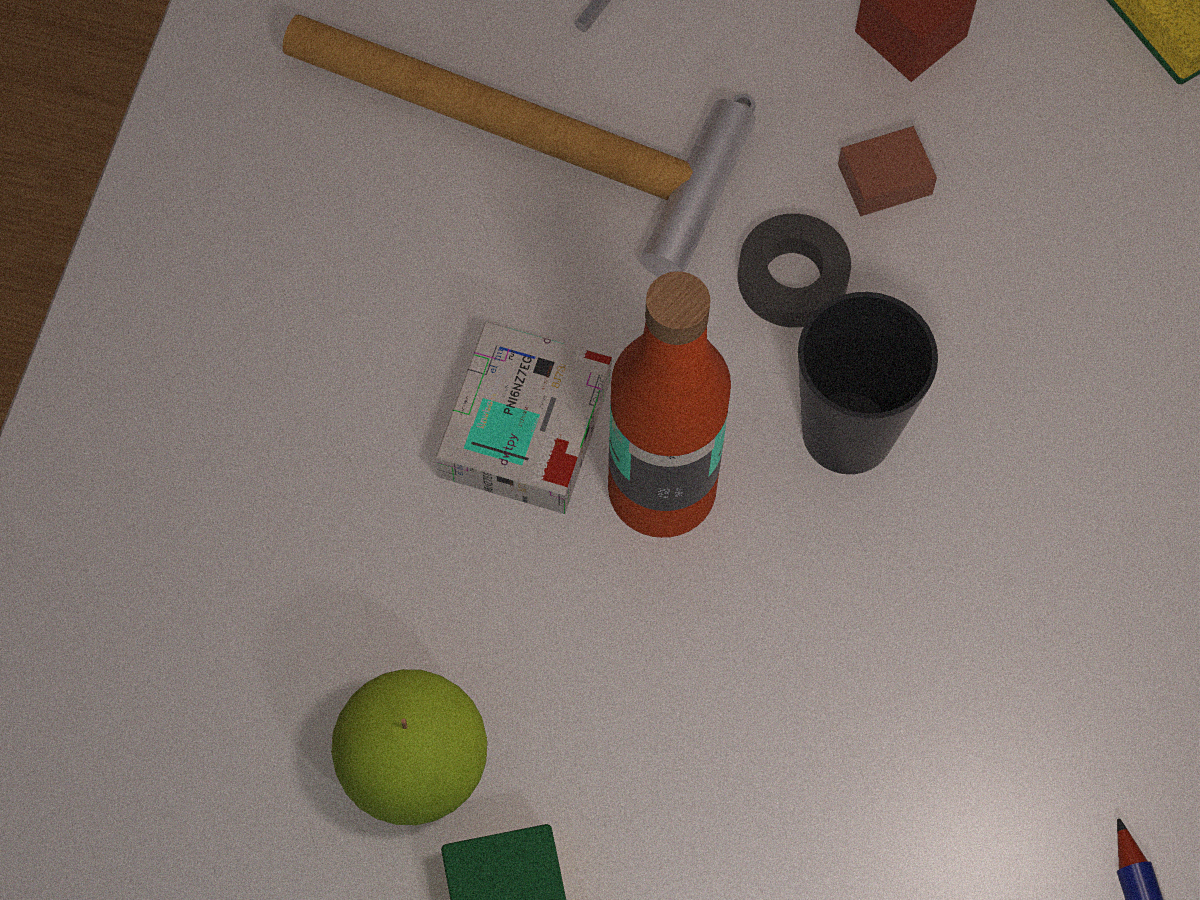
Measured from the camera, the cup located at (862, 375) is 1.35 metres away.
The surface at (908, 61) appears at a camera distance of 1.43 metres.
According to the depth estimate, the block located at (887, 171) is 1.40 metres from the camera.
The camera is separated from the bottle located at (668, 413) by 1.20 metres.
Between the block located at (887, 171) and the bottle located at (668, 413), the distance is 0.28 metres.
